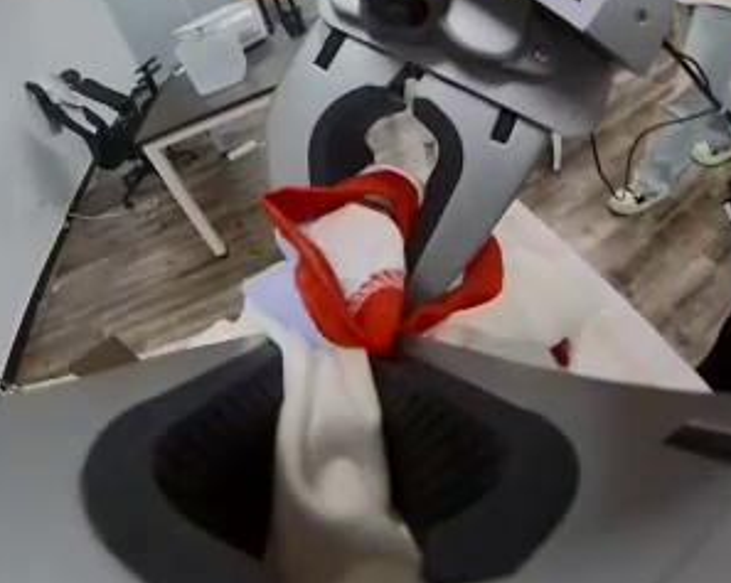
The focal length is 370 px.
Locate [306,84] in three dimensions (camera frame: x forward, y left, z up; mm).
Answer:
(113, 19, 70)

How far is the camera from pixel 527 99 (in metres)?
0.106

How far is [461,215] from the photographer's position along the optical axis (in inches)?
4.95

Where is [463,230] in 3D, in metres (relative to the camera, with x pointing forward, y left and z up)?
(0.128, -0.034, 0.020)

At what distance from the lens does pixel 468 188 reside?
122 millimetres

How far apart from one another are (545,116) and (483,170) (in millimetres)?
27

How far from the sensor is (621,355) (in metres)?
0.400

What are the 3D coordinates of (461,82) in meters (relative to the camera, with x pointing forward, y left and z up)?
(0.105, -0.033, 0.064)

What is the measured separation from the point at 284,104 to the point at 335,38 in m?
0.030

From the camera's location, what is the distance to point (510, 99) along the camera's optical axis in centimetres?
10.6

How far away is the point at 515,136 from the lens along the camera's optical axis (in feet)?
0.372

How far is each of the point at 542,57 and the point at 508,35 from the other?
1.5 centimetres

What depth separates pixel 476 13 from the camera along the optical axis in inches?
3.56

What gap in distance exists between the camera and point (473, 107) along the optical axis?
0.109 metres

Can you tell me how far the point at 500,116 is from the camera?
0.112m
